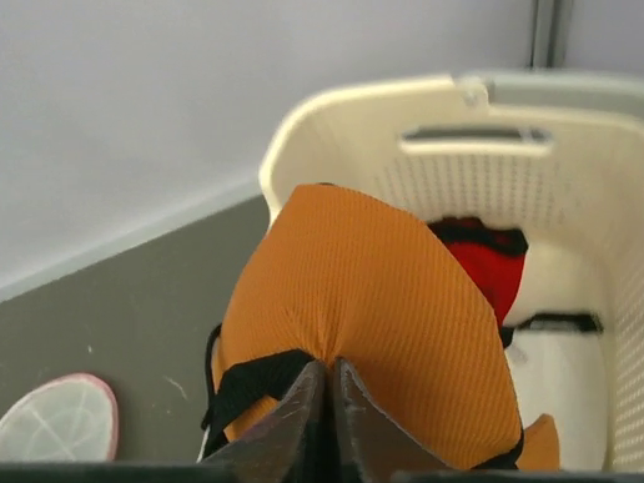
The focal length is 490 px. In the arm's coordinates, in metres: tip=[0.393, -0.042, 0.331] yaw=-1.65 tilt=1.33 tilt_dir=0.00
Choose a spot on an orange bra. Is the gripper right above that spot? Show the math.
Orange bra: pixel (368, 312)
Going straight down, the gripper lands at: (440, 478)
Gap right in the picture ≈ 0.012 m (measured in the arm's xy plane; from this camera angle, the point appears left of the landing spot)
Gap up in the picture ≈ 0.019 m
Picture right, in the arm's axes = (cos(yaw), sin(yaw)) = (cos(-1.65), sin(-1.65)) = (-0.079, -0.997)
Picture up, in the arm's axes = (-sin(yaw), cos(yaw)) = (0.997, -0.079)
Move = gap right * picture right + gap up * picture up = 0.012 * (-0.079, -0.997) + 0.019 * (0.997, -0.079) = (0.018, -0.013) m
Target = tip + move = (0.393, -0.042) + (0.018, -0.013) = (0.411, -0.055) m
Length of the move = sqrt(0.018^2 + (-0.013)^2) = 0.022 m
Lined up (within 0.02 m)? 0.022 >= 0.02, so no
